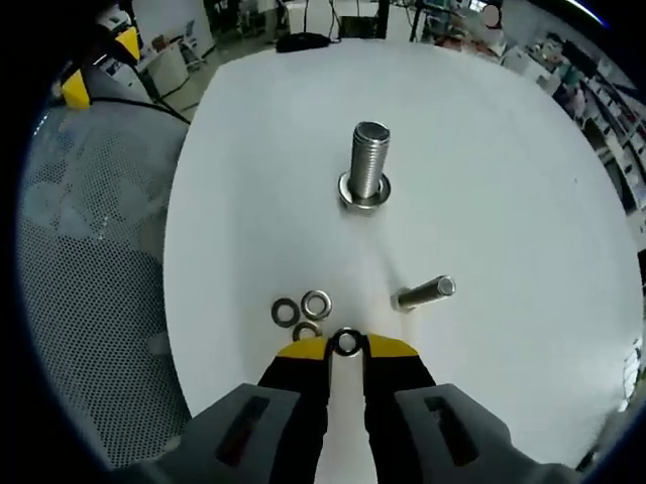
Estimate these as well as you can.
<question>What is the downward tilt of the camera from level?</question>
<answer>69 deg</answer>
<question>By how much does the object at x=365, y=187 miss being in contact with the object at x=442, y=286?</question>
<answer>55 millimetres</answer>
